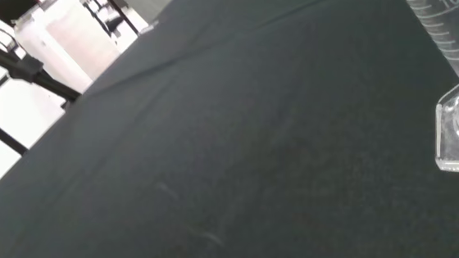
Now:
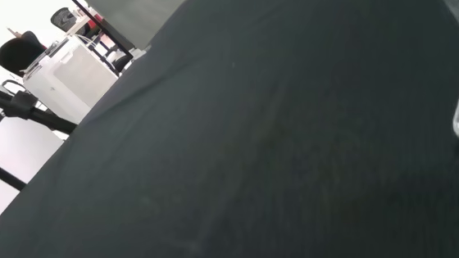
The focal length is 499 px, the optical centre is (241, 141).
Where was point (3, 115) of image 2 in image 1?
[8, 77]
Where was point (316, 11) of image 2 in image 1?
[332, 23]
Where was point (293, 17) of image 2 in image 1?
[309, 24]
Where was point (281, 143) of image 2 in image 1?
[295, 153]
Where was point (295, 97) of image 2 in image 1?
[309, 109]
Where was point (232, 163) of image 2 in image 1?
[247, 164]
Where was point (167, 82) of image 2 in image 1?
[178, 66]
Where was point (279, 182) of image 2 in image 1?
[293, 190]
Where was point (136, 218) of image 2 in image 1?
[152, 202]
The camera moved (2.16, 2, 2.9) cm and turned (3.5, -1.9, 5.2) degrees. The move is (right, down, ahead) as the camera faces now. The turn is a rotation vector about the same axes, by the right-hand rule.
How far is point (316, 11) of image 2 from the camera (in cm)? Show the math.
Same point in image 1: (332, 23)
Lens distortion: small
Without the rotation = (332, 23) rotated by (-3.5, 1.9, -5.2) degrees = (338, 46)
Parallax in y = 46 - 11 = 35 px
Pixels from centre = 46 - 141 = -95 px
Depth = (focal length × move down - pixels from centre × move ahead) / parallax = (499 × 2 - (-95) × 2.9) / 35 = (998 - (-275.5)) / 35 = 1273.5 / 35 = 36.4 cm
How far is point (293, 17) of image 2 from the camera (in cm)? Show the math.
Same point in image 1: (309, 24)
Lens distortion: small
Without the rotation = (309, 24) rotated by (-3.5, 1.9, -5.2) degrees = (315, 49)
Parallax in y = 49 - 17 = 32 px
Pixels from centre = 49 - 141 = -92 px
Depth = (focal length × move down - pixels from centre × move ahead) / parallax = (499 × 2 - (-92) × 2.9) / 32 = (998 - (-266.8)) / 32 = 1264.8 / 32 = 39.5 cm
